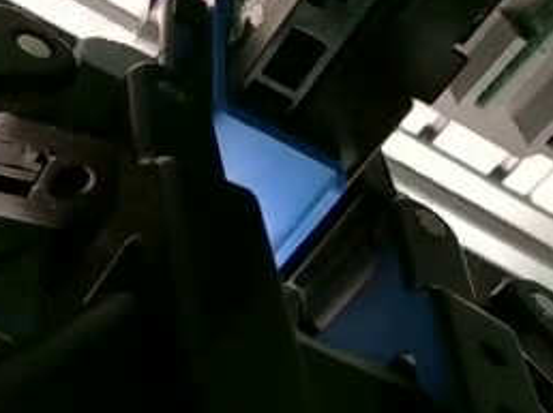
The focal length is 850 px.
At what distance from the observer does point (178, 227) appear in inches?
3.50

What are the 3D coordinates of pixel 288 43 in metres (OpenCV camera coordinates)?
(0.002, -0.025, 0.130)

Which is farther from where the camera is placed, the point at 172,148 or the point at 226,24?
the point at 226,24

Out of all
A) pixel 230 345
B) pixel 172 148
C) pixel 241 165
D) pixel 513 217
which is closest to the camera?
pixel 230 345

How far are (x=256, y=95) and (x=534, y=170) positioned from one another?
285mm

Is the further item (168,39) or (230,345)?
(168,39)

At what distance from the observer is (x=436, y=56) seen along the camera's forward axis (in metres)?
0.130

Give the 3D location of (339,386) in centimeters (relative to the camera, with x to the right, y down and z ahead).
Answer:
(0.6, 1.9, 9.3)

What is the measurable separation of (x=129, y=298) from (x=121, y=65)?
4.6 cm

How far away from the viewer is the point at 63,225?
107 millimetres

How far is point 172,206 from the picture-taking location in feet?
0.299

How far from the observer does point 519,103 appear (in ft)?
1.180

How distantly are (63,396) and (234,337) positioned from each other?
0.055ft

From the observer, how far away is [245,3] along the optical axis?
147 mm

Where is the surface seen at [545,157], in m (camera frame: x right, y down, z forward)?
(0.118, -0.022, 0.391)

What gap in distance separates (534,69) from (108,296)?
0.296m

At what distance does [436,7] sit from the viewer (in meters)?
0.126

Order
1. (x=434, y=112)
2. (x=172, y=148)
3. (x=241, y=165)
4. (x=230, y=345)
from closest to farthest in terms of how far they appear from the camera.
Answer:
(x=230, y=345) < (x=172, y=148) < (x=241, y=165) < (x=434, y=112)

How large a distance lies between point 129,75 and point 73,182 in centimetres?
1.8

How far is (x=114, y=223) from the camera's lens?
100 millimetres

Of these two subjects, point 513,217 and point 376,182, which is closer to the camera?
point 376,182

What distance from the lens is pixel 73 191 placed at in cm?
10.7
